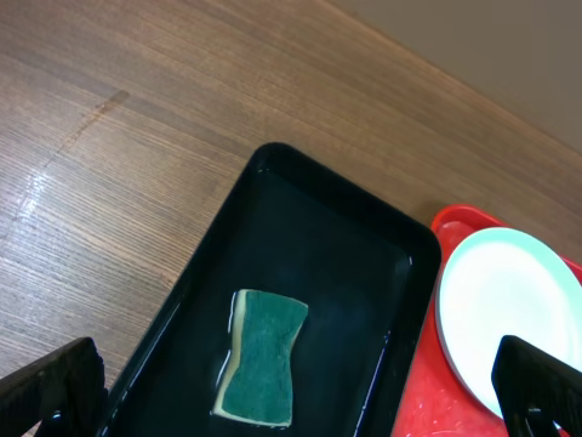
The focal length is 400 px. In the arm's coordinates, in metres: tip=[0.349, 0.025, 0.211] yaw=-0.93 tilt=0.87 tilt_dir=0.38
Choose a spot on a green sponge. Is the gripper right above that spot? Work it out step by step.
Green sponge: pixel (283, 311)
Where the gripper would land: (209, 369)
Error right in the picture ~ 0.048 m
Error up in the picture ~ 0.041 m
Picture right, in the arm's axes = (cos(yaw), sin(yaw)) = (cos(-0.93), sin(-0.93)) = (0.598, -0.802)
Picture up, in the arm's axes = (-sin(yaw), cos(yaw)) = (0.802, 0.598)
Move = error right * picture right + error up * picture up = 0.048 * (0.598, -0.802) + 0.041 * (0.802, 0.598) = (0.062, -0.014) m
Goal = tip + move = (0.349, 0.025) + (0.062, -0.014) = (0.411, 0.011) m
Length of the move = sqrt(0.062**2 + (-0.014)**2) = 0.064 m
Lined up (within 0.02 m)? 0.064 >= 0.02, so no
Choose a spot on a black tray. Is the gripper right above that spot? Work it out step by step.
Black tray: pixel (307, 242)
Where the gripper would land: (209, 369)
Error right in the picture ~ 0.076 m
Error up in the picture ~ 0.107 m
Picture right, in the arm's axes = (cos(yaw), sin(yaw)) = (cos(-0.93), sin(-0.93)) = (0.598, -0.802)
Picture up, in the arm's axes = (-sin(yaw), cos(yaw)) = (0.802, 0.598)
Move = error right * picture right + error up * picture up = 0.076 * (0.598, -0.802) + 0.107 * (0.802, 0.598) = (0.131, 0.003) m
Goal = tip + move = (0.349, 0.025) + (0.131, 0.003) = (0.480, 0.028) m
Length of the move = sqrt(0.131**2 + 0.003**2) = 0.131 m
Lined up (within 0.02 m)? 0.131 >= 0.02, so no
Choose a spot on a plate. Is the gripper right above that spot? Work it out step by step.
Plate: pixel (509, 289)
Where the gripper would land: (209, 369)
Error right in the picture ~ 0.294 m
Error up in the picture ~ 0.078 m
Picture right, in the arm's axes = (cos(yaw), sin(yaw)) = (cos(-0.93), sin(-0.93)) = (0.598, -0.802)
Picture up, in the arm's axes = (-sin(yaw), cos(yaw)) = (0.802, 0.598)
Move = error right * picture right + error up * picture up = 0.294 * (0.598, -0.802) + 0.078 * (0.802, 0.598) = (0.238, -0.189) m
Goal = tip + move = (0.349, 0.025) + (0.238, -0.189) = (0.587, -0.164) m
Length of the move = sqrt(0.238**2 + (-0.189)**2) = 0.304 m
Lined up (within 0.02 m)? 0.304 >= 0.02, so no
